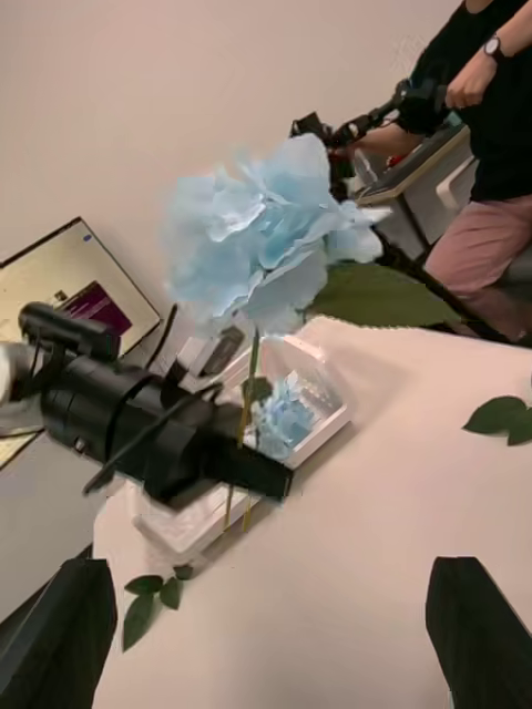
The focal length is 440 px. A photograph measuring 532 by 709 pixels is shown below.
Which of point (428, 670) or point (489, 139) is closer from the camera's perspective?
point (428, 670)

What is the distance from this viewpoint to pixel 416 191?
170.0cm

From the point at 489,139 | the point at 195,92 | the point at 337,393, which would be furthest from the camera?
the point at 195,92

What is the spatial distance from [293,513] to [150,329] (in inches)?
69.64

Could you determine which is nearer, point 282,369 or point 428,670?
point 428,670

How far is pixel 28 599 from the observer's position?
7.853ft

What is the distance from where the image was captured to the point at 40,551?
7.805 feet

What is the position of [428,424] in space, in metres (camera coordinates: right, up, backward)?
(0.219, -0.090, -0.567)

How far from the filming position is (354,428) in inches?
25.76

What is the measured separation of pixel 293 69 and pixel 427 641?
8.010 ft

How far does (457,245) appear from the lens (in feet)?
4.240

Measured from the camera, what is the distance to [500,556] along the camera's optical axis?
0.387 metres

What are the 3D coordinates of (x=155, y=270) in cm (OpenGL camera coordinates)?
(-54.1, 44.1, -225.3)

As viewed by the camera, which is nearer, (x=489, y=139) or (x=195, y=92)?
(x=489, y=139)

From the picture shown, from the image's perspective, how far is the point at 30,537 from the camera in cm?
234.1

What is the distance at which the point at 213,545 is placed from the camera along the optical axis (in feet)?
2.105

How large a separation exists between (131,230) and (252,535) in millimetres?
1905

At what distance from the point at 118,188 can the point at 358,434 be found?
193.0 cm

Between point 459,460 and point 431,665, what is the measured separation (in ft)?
0.696

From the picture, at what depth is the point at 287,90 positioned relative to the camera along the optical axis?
217.0 centimetres

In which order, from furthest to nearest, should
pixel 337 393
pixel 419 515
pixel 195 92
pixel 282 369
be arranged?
pixel 195 92 > pixel 282 369 > pixel 337 393 > pixel 419 515

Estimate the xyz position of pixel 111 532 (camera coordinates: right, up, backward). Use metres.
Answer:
(-0.297, -0.353, -0.866)

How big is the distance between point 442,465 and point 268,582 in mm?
250
